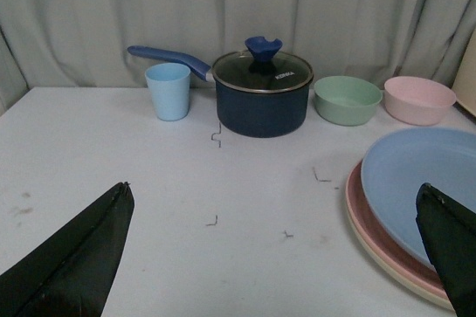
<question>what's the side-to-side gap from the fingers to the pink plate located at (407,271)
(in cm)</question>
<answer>Should be 15.3 cm to the right.</answer>
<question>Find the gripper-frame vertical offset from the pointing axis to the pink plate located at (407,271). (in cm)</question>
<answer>Shift 22.3 cm down.</answer>
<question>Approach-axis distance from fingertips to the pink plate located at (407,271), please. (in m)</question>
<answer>Something like 0.129 m.</answer>
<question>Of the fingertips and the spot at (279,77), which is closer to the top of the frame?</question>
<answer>The spot at (279,77) is nearer the top of the frame than the fingertips.</answer>
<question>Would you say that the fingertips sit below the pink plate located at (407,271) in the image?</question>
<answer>No.</answer>
